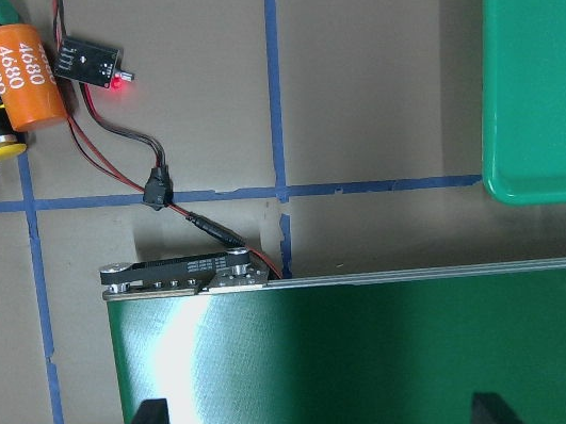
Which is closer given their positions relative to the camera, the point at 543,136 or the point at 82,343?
the point at 543,136

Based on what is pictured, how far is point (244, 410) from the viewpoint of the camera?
41.4 centimetres

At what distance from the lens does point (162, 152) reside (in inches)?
18.08

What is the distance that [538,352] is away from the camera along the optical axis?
40.8cm

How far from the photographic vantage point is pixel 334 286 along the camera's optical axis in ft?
1.32

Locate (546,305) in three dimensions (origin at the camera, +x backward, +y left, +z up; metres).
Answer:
(-0.404, -0.216, -0.077)

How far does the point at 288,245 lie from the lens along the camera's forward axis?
1.539 feet

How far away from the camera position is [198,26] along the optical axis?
445mm

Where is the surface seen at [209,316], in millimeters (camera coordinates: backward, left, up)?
(-404, 61, -87)

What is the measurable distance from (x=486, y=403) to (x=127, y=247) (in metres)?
0.40

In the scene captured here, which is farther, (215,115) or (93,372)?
(93,372)

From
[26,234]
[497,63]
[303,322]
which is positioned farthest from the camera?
[26,234]

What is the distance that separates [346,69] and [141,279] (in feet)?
0.85

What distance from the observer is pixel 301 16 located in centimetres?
44.3

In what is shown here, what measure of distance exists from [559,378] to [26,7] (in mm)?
570

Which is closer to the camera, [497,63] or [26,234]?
[497,63]

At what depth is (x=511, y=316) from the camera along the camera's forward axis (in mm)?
406

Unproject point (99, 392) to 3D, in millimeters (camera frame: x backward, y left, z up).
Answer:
(-492, 185, -183)

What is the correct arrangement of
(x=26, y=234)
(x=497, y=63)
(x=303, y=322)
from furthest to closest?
(x=26, y=234)
(x=497, y=63)
(x=303, y=322)

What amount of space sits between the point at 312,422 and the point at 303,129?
259 millimetres

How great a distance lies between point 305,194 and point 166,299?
6.24 inches

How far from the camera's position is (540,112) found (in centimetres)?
45.1

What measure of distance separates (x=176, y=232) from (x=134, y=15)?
200 millimetres
